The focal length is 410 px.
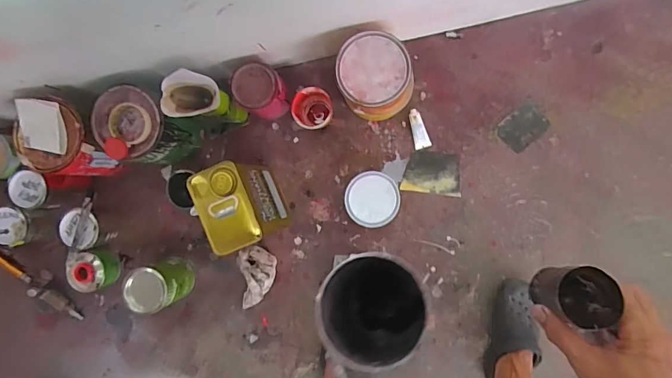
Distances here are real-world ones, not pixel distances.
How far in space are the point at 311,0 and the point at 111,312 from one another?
98.4 centimetres

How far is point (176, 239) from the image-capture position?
1.145 metres

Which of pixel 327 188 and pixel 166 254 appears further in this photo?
pixel 166 254

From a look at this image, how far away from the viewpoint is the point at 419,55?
1003mm

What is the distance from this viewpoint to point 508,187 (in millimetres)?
981

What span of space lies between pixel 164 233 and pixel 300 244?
1.261 ft

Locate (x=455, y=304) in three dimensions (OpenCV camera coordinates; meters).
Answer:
(0.297, 0.285, 0.996)

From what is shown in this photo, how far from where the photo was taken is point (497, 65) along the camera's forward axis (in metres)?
0.992

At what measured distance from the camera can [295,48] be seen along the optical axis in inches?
40.05

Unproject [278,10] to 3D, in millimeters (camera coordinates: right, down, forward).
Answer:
(-141, -442, 1015)

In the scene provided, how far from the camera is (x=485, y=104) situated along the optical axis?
0.992 m

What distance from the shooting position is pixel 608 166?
960 mm

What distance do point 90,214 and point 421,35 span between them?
0.923 meters

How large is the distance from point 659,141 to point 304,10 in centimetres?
91.6

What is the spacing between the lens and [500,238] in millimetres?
973

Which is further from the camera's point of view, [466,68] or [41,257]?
[41,257]

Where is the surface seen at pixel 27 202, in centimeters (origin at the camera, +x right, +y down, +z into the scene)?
(-78.7, 3.4, 107.4)

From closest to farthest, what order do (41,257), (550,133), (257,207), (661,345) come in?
1. (661,345)
2. (257,207)
3. (550,133)
4. (41,257)

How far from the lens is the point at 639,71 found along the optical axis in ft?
3.111

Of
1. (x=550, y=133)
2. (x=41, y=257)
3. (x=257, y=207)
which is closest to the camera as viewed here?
(x=257, y=207)

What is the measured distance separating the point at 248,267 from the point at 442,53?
721 mm

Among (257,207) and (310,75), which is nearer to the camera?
(257,207)

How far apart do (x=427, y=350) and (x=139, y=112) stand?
0.874m
